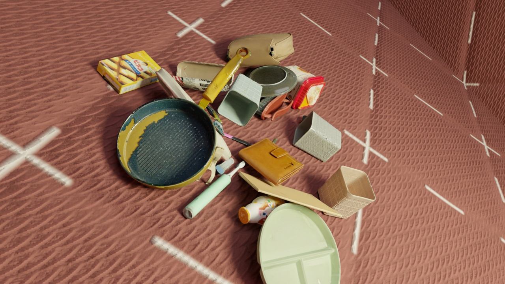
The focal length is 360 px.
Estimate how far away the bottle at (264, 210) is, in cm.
79.1
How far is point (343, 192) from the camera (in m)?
0.883
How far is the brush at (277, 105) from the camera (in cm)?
107.2
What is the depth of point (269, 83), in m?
1.090
